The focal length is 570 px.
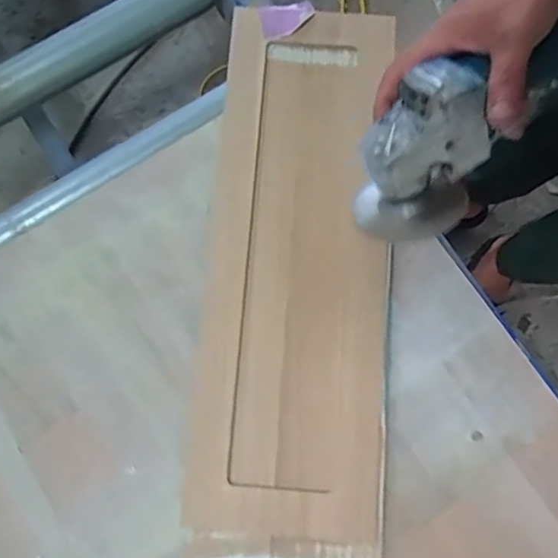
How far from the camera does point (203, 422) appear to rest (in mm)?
550

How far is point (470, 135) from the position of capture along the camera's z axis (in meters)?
0.415

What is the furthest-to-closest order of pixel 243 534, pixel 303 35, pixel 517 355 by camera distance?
pixel 303 35, pixel 517 355, pixel 243 534

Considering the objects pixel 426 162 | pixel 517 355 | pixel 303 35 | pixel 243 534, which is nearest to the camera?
pixel 426 162

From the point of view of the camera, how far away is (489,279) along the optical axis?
117.2 centimetres

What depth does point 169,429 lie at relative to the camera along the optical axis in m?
0.551

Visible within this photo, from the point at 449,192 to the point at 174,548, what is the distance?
1.325 ft

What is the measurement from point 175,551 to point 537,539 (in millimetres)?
341

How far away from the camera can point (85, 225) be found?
2.024 ft

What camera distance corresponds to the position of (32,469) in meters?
0.552

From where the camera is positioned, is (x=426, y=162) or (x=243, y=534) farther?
(x=243, y=534)

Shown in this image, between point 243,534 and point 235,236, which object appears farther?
point 235,236

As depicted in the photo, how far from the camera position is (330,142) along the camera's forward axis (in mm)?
602

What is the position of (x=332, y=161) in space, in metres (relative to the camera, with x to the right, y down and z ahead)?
(0.055, -0.121, 0.596)

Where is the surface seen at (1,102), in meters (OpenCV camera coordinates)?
(-0.328, -0.209, 0.678)

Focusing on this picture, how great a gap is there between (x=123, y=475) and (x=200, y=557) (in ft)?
0.348

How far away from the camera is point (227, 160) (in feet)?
2.003

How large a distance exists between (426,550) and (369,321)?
0.223 meters

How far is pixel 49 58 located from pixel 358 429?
551mm

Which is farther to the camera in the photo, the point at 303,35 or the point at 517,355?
the point at 303,35

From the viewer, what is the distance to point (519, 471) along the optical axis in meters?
0.549

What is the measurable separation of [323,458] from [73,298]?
301 mm

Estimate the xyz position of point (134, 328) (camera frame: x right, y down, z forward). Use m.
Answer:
(-0.147, 0.050, 0.580)
